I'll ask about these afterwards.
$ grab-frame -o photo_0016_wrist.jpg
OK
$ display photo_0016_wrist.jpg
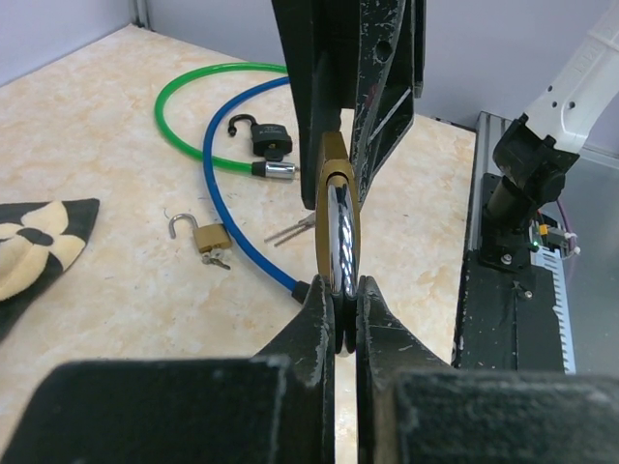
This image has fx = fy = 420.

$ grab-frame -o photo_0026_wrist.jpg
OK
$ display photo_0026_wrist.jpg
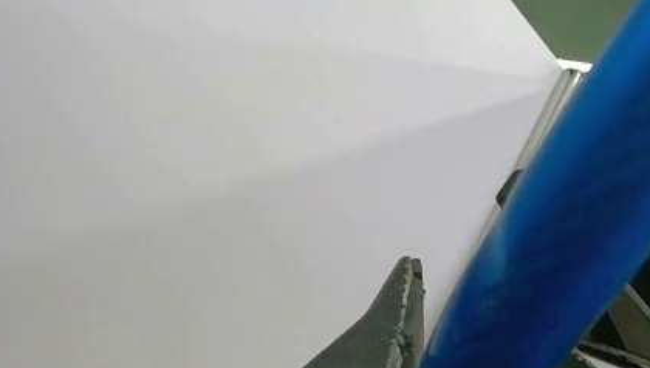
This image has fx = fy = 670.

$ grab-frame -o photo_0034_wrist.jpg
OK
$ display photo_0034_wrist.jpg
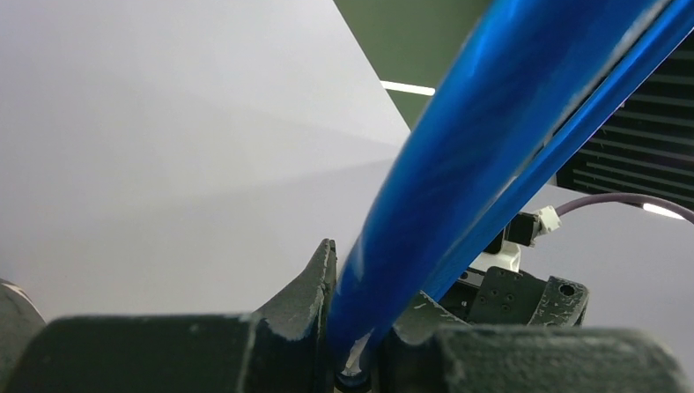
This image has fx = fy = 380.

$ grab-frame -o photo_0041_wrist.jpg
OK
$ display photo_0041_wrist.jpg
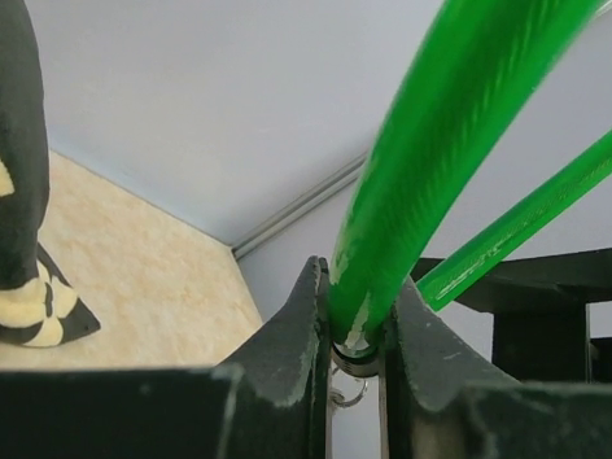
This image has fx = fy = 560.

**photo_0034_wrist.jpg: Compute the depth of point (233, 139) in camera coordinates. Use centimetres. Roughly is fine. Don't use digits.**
Seventy-eight centimetres.

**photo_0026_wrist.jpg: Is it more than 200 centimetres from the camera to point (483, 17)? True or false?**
False.

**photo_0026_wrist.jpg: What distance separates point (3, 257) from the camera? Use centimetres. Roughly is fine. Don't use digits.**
Seventy-one centimetres.

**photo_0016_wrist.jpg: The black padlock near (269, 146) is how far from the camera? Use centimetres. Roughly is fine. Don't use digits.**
Sixty centimetres.

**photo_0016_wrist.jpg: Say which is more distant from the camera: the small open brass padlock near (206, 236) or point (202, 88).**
Point (202, 88).

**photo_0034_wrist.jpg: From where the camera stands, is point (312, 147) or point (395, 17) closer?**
Point (312, 147).

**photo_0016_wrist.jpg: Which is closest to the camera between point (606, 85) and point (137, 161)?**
Point (606, 85).

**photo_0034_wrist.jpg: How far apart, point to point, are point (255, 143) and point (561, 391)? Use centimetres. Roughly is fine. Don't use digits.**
Eighty-two centimetres.

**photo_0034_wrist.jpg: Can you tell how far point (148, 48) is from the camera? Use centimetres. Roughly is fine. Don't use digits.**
Sixty-two centimetres.

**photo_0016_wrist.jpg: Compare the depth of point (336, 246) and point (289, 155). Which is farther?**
Point (289, 155).

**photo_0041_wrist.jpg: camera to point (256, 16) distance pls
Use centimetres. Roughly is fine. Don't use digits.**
Seventy-four centimetres.

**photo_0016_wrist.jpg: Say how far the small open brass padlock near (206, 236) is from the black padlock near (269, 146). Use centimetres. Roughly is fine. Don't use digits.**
Eighteen centimetres.

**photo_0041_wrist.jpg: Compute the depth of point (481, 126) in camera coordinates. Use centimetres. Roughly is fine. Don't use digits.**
Eight centimetres.

